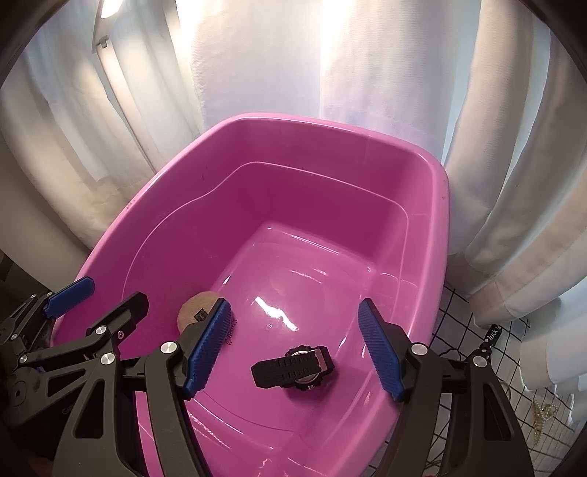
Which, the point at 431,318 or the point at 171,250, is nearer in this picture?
the point at 431,318

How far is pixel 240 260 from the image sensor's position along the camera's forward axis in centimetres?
33.9

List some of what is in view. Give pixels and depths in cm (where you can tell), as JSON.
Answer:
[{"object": "black watch", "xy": [293, 370], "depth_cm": 19.8}, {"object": "gold hair clip", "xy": [542, 416]}]

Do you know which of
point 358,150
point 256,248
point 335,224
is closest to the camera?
point 358,150

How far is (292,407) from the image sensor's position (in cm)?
22.8

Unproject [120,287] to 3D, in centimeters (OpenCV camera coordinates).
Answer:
(-17.7, 3.6, 17.8)

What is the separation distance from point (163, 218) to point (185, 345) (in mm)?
177

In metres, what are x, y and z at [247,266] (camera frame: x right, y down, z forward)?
(-0.072, 0.022, 0.334)

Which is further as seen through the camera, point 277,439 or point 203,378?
point 277,439

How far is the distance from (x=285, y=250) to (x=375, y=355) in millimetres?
267

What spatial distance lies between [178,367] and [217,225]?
0.777 feet

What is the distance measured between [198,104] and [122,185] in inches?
12.83

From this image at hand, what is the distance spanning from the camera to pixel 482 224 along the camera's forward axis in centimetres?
17.7

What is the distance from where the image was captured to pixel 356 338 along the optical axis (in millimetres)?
263

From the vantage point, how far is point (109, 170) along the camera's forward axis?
0.352 m

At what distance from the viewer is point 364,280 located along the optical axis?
1.000ft

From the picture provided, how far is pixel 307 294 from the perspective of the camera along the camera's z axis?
0.998 feet

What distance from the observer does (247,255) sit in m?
0.343
